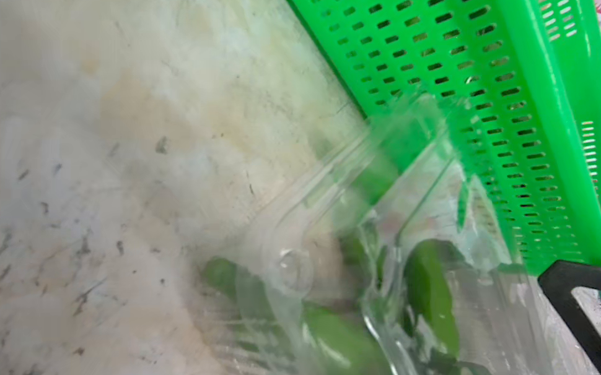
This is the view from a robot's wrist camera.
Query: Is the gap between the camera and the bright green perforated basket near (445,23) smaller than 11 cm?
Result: No.
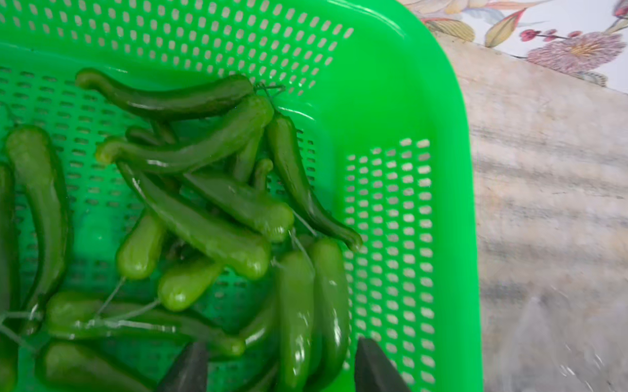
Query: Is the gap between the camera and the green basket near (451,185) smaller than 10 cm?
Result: No.
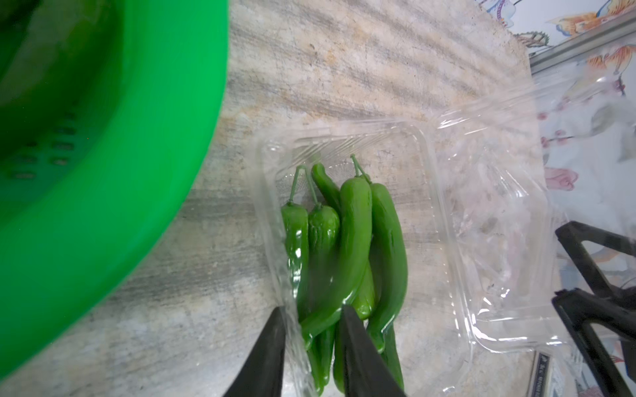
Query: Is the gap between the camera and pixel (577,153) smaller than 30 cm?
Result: No.
